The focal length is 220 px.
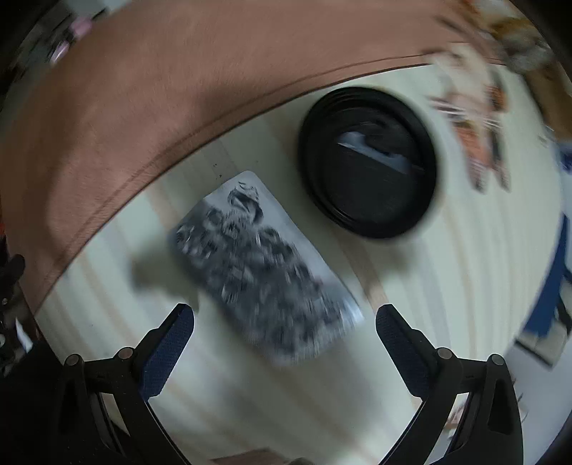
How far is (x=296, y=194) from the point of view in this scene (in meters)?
0.126

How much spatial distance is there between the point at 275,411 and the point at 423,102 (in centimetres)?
28.0

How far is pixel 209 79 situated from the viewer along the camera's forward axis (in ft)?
0.361

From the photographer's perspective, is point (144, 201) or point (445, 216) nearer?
point (144, 201)

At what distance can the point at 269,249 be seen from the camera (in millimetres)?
128

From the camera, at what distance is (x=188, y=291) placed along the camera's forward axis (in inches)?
4.97

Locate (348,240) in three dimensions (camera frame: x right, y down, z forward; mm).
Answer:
(39, -1, 132)

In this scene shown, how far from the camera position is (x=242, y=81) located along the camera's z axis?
11.3cm

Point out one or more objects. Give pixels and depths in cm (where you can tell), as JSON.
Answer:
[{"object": "round black lid", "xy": [368, 163]}, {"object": "striped table", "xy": [250, 401], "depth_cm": 14.0}, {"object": "crumpled silver foil wrapper", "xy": [263, 272], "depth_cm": 12.9}]

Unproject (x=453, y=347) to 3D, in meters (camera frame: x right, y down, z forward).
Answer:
(0.173, 0.105, 0.156)

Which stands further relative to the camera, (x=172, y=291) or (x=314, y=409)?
(x=314, y=409)

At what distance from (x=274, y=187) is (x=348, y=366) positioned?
0.137m

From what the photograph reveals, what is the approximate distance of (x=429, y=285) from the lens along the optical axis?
142 millimetres

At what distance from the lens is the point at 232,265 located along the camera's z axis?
127 millimetres

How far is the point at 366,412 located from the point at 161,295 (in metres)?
0.206

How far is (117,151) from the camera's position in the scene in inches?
4.31

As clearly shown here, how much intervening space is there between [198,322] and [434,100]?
0.827ft
